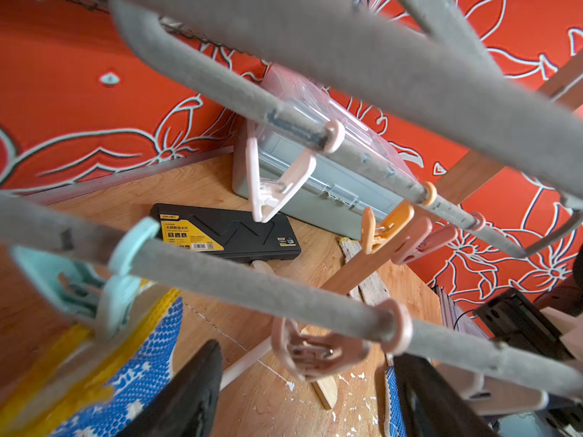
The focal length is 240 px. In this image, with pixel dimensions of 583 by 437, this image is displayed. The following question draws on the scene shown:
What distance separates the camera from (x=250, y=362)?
0.309 metres

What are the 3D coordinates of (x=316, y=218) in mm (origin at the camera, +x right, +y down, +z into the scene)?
(60, -1, 570)

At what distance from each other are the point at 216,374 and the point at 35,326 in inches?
9.97

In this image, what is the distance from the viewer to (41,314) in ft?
0.804

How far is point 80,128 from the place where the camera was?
0.305 metres

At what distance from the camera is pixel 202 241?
0.360m

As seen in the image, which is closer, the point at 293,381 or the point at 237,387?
the point at 237,387

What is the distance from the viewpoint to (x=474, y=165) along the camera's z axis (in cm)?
19.6

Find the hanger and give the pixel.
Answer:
(240, 277)

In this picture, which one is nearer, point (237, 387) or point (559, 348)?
point (559, 348)

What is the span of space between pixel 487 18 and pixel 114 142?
802 mm

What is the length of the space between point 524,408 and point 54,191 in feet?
1.711

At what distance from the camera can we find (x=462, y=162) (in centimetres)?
20.1

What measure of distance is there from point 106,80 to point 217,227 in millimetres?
214

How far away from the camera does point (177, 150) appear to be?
1.567 ft

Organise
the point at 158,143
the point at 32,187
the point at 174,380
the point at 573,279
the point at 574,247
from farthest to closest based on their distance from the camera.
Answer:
the point at 574,247
the point at 158,143
the point at 32,187
the point at 573,279
the point at 174,380

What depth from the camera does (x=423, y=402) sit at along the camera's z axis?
70 millimetres

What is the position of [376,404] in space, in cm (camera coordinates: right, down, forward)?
(13.7, 27.9, 39.3)
